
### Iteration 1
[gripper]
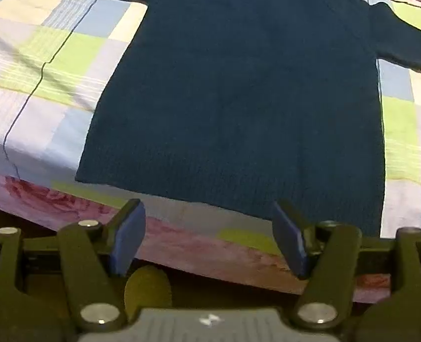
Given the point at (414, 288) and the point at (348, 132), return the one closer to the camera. the point at (414, 288)

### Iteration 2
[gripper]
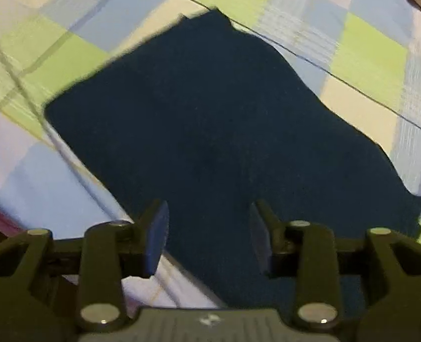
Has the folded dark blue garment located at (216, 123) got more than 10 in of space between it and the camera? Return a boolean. true
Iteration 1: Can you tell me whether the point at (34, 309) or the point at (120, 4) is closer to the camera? the point at (34, 309)
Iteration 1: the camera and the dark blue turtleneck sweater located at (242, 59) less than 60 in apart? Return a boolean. true
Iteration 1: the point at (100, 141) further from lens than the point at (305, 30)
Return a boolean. false
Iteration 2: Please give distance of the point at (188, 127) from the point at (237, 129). 2.4 in
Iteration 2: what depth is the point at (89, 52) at 19.1 in
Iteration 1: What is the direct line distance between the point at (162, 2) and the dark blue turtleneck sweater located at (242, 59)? 8.4 in
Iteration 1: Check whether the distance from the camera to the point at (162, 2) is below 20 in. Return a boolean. false
